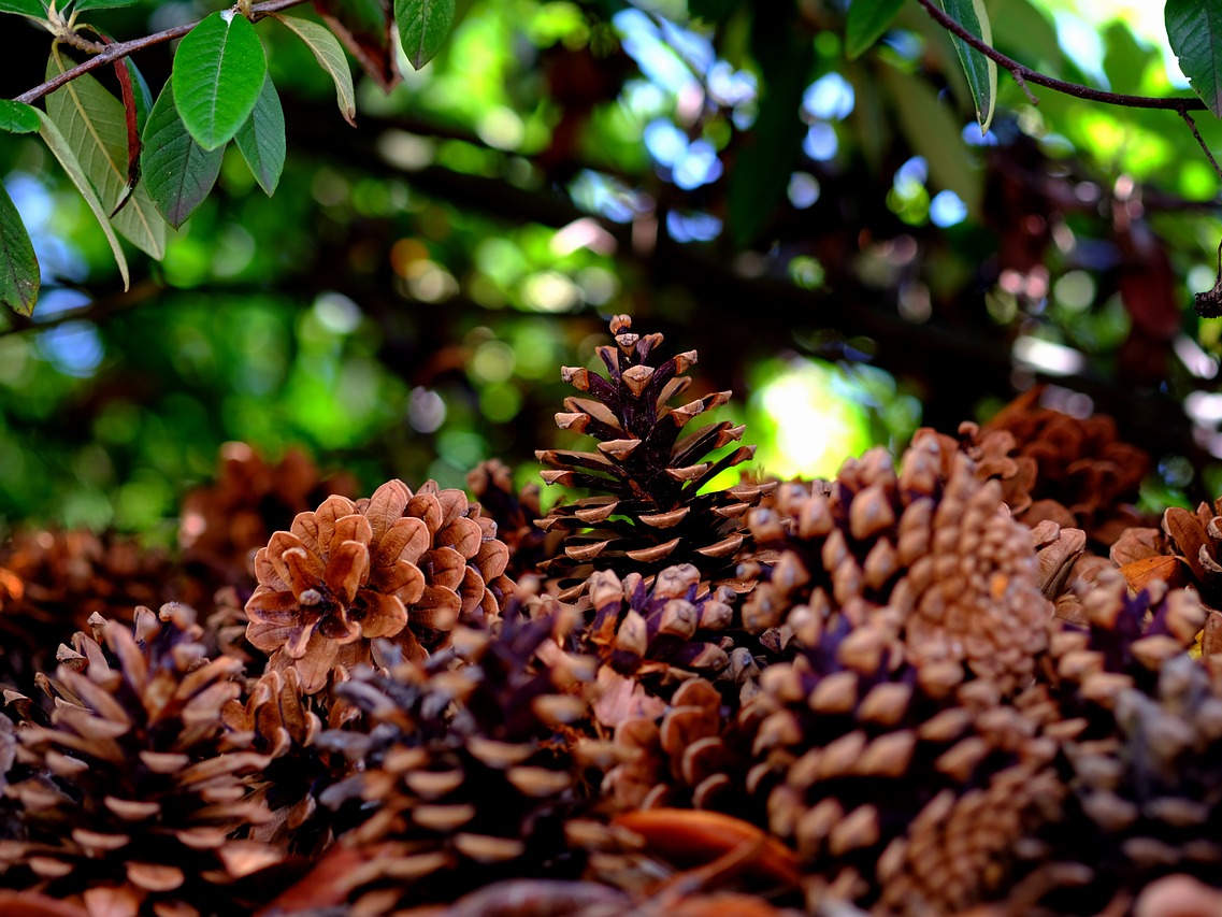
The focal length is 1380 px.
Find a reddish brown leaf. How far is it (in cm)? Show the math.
Position in the image: (708, 840)
Edge pixels: (613, 819), (796, 862)
Size in pixels = sqrt((796 - 613)^2 + (862 - 819)^2) = 188 px
Physical size ≈ 3.9 cm
Depth = focal length * physical size / size in pixels = 1380 * 3.9 / 188 = 28.6 cm
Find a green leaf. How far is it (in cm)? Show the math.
Position in the image: (104, 156)
Edge pixels: (53, 54), (155, 258)
Size in pixels = sqrt((155 - 53)^2 + (258 - 54)^2) = 228 px
Physical size ≈ 6.7 cm
Depth = focal length * physical size / size in pixels = 1380 * 6.7 / 228 = 40.6 cm
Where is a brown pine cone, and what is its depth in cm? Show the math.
Position in the image: (909, 563)
Edge pixels: (752, 514), (1050, 607)
Size in pixels = sqrt((1050 - 752)^2 + (607 - 514)^2) = 312 px
Physical size ≈ 6.9 cm
Depth = focal length * physical size / size in pixels = 1380 * 6.9 / 312 = 30.5 cm
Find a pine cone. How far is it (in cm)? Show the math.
Position in the image: (899, 771)
Edge pixels: (764, 672), (1020, 868)
Size in pixels = sqrt((1020 - 764)^2 + (868 - 672)^2) = 322 px
Physical size ≈ 6.5 cm
Depth = focal length * physical size / size in pixels = 1380 * 6.5 / 322 = 27.9 cm
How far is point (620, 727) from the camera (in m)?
0.31
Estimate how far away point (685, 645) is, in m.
0.33
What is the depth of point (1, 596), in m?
0.46
